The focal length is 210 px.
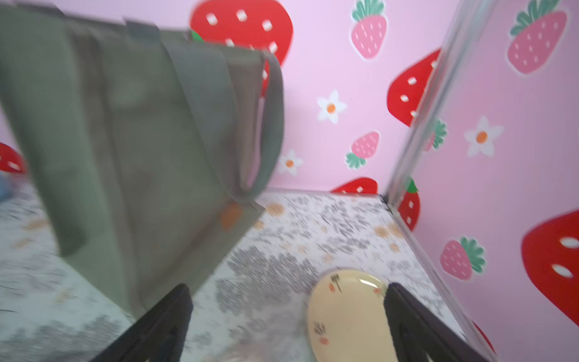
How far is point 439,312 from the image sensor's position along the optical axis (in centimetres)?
32.6

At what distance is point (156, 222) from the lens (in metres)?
0.223

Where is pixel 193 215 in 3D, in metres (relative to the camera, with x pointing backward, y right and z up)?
(-0.276, -0.125, -0.041)

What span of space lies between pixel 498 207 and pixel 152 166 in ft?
1.561

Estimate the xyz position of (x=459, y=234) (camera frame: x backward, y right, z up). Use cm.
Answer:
(-39.2, 31.2, -9.1)

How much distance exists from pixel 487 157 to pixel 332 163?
281 mm

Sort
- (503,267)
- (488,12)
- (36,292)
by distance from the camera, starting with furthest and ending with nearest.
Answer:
(488,12)
(503,267)
(36,292)

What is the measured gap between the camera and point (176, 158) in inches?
8.29

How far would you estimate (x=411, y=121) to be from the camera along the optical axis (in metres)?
0.486

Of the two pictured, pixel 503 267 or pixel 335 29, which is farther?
pixel 335 29

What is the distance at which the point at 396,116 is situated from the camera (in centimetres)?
47.9

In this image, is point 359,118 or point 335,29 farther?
point 359,118

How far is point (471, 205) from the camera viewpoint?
37.5 centimetres

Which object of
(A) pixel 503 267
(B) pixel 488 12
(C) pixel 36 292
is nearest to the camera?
(C) pixel 36 292

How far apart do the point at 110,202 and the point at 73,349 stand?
0.194 meters

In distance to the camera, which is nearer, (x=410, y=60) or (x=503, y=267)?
(x=503, y=267)

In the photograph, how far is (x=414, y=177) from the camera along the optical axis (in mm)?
511

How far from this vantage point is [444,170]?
432 millimetres

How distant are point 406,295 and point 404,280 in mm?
334

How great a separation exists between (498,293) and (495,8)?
440 mm

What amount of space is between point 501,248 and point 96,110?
0.508 meters

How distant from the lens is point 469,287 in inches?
14.46

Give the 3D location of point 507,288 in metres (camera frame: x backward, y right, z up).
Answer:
(-0.313, 0.318, -0.146)
